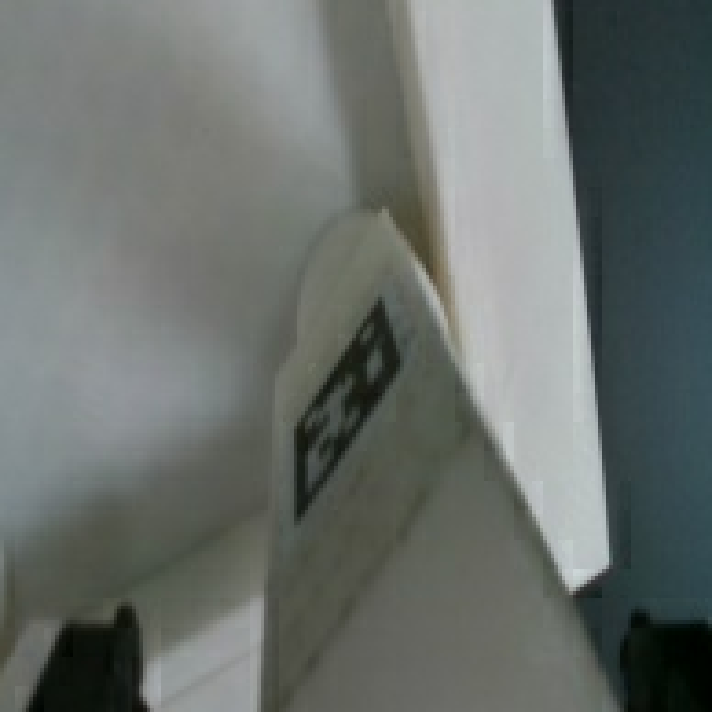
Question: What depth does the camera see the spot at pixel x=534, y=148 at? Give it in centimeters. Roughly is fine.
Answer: 12 centimeters.

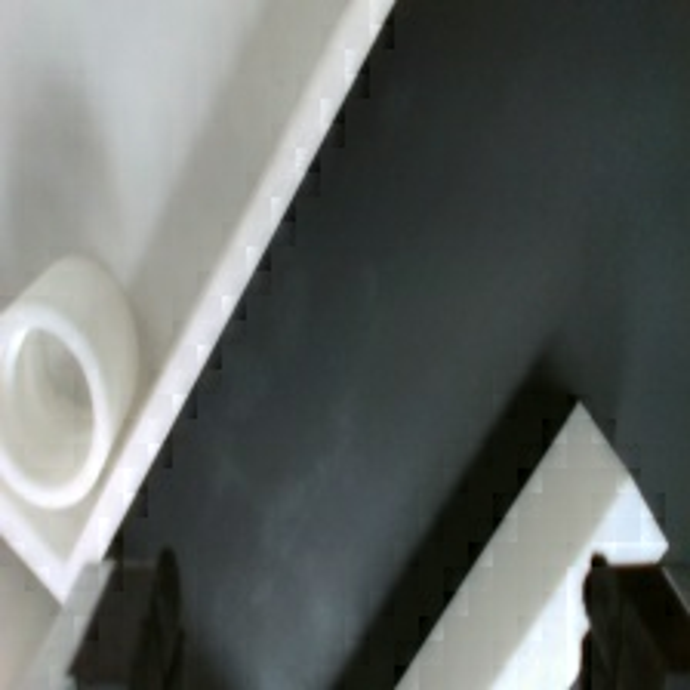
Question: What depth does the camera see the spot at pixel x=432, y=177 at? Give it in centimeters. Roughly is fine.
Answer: 15 centimeters.

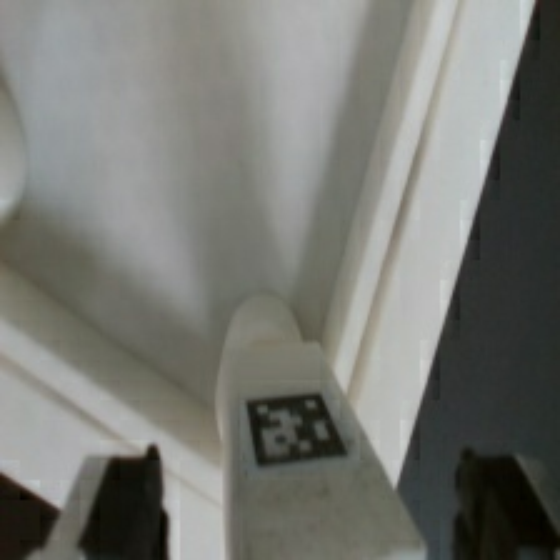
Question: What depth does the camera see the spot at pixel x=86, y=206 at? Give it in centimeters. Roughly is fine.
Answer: 15 centimeters.

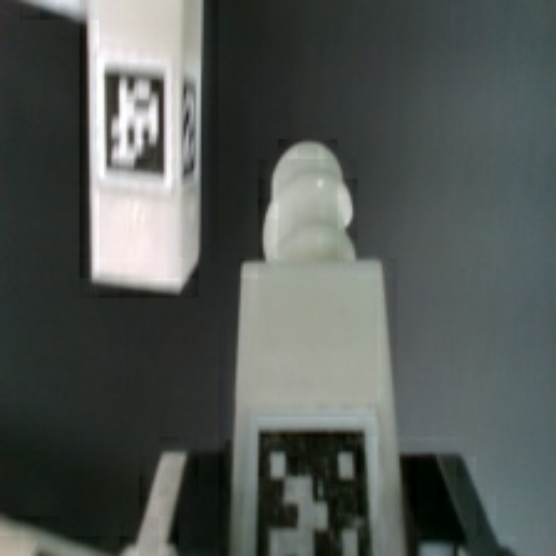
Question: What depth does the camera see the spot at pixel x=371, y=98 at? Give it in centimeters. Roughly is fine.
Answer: 16 centimeters.

